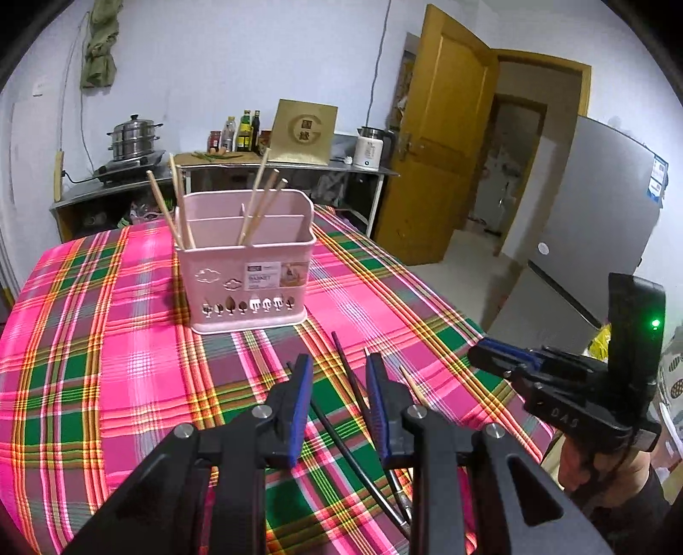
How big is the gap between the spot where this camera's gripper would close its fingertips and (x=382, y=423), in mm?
55

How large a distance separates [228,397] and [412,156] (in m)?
1.597

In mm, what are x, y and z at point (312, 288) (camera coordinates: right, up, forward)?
(-36, 7, 382)

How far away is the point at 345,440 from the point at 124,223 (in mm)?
1328

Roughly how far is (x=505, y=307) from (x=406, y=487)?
3.951ft

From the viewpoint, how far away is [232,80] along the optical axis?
101.2cm

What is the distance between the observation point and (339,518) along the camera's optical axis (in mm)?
149

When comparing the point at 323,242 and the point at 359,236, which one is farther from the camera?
the point at 359,236

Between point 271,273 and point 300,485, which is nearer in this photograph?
point 300,485

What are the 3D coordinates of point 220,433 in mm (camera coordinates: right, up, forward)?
(-37, -45, 69)

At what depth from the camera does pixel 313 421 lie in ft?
0.723

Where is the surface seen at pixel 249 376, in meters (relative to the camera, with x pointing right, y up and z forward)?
(-0.088, -0.083, 0.245)

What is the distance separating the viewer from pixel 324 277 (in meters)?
0.410

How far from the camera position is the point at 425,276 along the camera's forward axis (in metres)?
1.925

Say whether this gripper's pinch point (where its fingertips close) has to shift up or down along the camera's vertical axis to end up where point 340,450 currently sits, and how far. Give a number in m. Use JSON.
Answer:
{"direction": "down", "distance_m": 0.101}

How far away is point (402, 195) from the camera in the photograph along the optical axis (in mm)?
1544

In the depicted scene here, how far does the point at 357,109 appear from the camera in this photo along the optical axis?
4.667 ft

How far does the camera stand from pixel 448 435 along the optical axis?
2.55 inches

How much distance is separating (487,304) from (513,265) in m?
1.293

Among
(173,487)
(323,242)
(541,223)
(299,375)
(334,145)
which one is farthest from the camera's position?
(541,223)

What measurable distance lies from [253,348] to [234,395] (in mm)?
64

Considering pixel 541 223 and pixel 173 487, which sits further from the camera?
pixel 541 223

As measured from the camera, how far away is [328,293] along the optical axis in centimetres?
37.8

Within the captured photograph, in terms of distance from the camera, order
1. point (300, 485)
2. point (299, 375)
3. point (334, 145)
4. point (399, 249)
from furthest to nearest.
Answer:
1. point (399, 249)
2. point (334, 145)
3. point (300, 485)
4. point (299, 375)

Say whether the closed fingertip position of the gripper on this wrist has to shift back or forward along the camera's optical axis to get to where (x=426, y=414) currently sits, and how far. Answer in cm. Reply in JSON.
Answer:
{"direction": "back", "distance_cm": 5.5}

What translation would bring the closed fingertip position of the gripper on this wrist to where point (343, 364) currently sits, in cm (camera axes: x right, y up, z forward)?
(0.7, -4.3, 14.9)

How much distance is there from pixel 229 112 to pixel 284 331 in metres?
1.465
